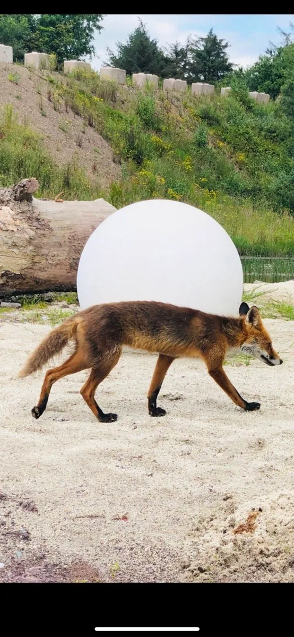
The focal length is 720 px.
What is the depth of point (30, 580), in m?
2.631
